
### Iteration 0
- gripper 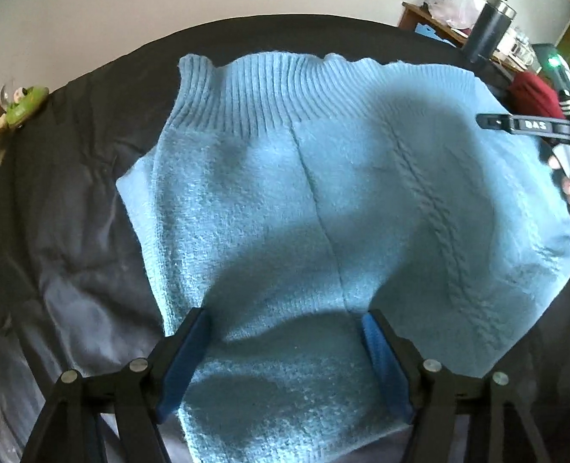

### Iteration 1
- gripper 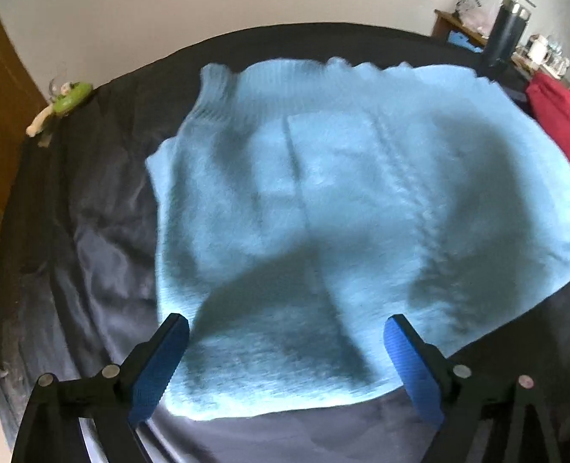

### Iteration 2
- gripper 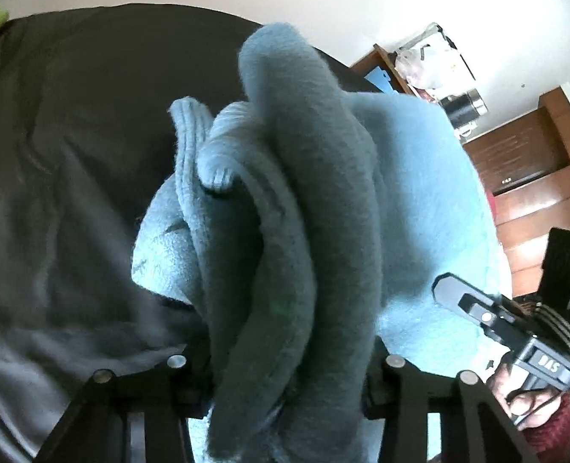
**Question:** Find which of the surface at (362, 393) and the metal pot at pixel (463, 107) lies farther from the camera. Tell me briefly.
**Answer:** The metal pot at pixel (463, 107), by depth.

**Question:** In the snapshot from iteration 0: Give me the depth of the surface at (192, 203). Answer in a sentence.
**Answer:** It's roughly 14.0 centimeters from the lens.

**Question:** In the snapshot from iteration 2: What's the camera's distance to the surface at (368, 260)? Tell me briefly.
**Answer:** Depth: 7.3 centimeters.

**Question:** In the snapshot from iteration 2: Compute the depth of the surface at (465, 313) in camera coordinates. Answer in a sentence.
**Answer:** It's 12.7 centimeters away.

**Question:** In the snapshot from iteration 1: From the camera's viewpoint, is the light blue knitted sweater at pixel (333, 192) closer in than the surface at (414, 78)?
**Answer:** Yep.

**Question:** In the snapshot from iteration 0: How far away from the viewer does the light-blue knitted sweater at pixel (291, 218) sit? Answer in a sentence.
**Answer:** The depth is 14.8 centimeters.

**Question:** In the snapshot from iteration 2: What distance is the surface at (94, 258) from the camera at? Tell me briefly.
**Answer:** Depth: 9.5 centimeters.

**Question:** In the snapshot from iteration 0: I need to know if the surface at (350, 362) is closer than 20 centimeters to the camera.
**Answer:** Yep.

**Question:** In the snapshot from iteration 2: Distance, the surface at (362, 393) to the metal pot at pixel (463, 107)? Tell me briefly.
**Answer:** Best guess: 61.6 centimeters.

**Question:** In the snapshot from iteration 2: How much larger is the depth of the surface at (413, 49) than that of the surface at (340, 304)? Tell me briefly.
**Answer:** 114.8 centimeters behind.

